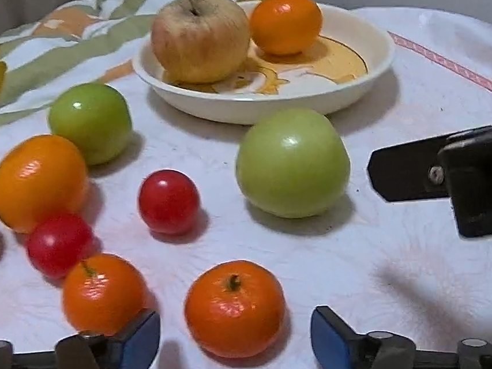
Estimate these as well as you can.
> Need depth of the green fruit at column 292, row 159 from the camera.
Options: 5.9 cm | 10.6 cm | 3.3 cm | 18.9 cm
18.9 cm
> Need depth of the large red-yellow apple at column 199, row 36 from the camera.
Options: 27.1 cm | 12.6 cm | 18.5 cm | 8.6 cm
27.1 cm
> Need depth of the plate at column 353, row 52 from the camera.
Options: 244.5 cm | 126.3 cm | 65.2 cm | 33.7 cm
33.7 cm
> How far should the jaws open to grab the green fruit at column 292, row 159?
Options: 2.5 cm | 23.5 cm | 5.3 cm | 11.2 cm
5.3 cm
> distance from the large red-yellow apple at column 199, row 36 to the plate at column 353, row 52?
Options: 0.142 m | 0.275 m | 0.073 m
0.142 m
